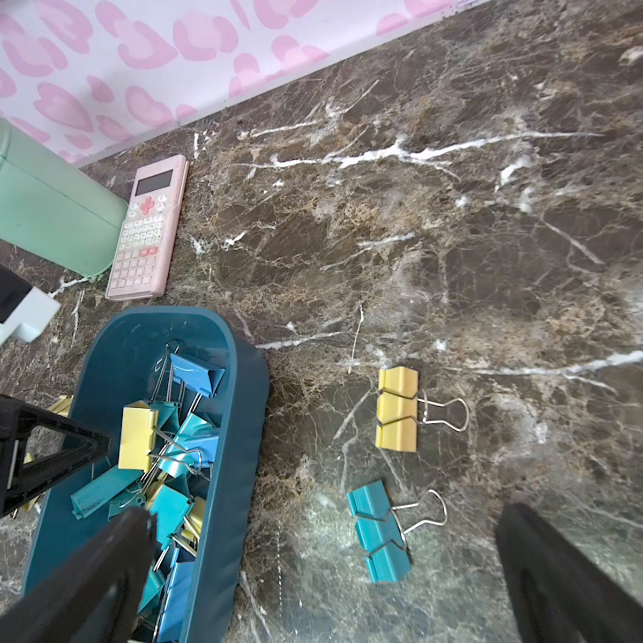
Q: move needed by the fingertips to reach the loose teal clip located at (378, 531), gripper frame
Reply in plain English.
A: 0.034 metres right, 0.117 metres down and 0.082 metres forward from the fingertips.
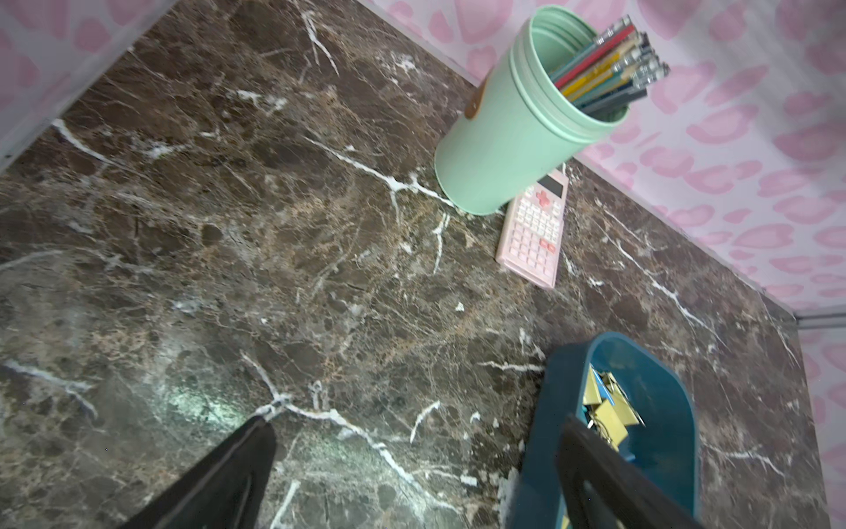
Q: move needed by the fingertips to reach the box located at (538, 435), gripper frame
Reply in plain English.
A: 0.120 metres right, 0.178 metres down and 0.122 metres forward from the fingertips.
